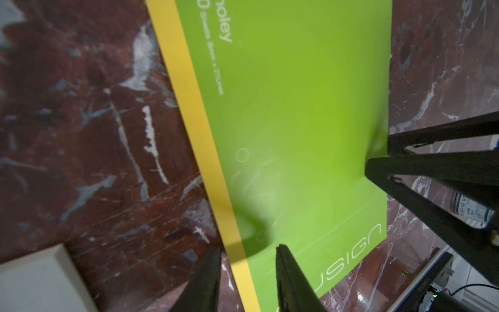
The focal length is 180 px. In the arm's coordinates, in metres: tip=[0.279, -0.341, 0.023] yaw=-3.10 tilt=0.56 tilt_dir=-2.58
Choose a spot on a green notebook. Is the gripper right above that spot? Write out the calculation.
Green notebook: pixel (278, 69)
Spot straight below the gripper: (245, 249)
Offset right in the image ≈ 0.018 m
Offset up in the image ≈ 0.089 m
Image right, in the arm's axes = (cos(yaw), sin(yaw)) = (cos(-3.10), sin(-3.10)) = (-0.999, -0.042)
Image up, in the arm's axes = (-sin(yaw), cos(yaw)) = (0.042, -0.999)
Move = offset right × image right + offset up × image up = 0.018 × (-0.999, -0.042) + 0.089 × (0.042, -0.999) = (-0.014, -0.090) m
Goal = tip + move = (0.279, -0.341) + (-0.014, -0.090) = (0.265, -0.431) m
Length of the move = √((-0.014)² + (-0.090)²) = 0.091 m
Lined up (within 0.02 m)? 0.091 ≥ 0.02, so no
